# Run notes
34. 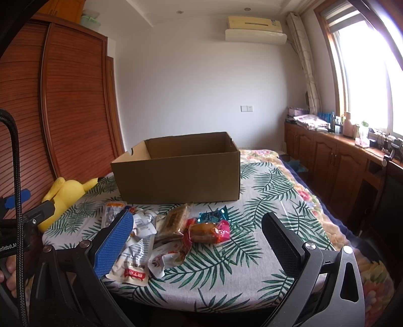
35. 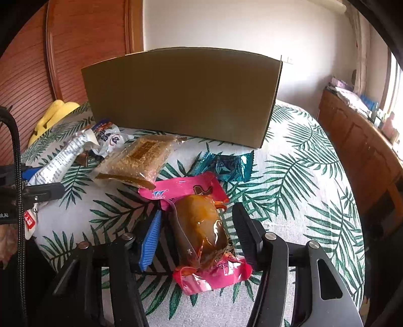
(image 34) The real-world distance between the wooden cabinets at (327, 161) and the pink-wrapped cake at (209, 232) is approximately 57.6 in.
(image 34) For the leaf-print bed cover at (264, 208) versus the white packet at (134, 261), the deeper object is the leaf-print bed cover.
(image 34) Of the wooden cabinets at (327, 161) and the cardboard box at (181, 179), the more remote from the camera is the wooden cabinets.
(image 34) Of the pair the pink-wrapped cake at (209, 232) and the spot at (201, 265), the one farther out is the pink-wrapped cake at (209, 232).
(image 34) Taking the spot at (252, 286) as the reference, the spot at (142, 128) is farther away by 80.6 in.
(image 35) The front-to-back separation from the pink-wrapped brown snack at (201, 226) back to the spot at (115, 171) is 1.5 in.
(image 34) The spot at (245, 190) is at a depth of 15.4 in.
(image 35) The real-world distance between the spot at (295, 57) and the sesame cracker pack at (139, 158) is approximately 81.9 in.
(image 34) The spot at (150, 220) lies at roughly 11.0 in from the camera.
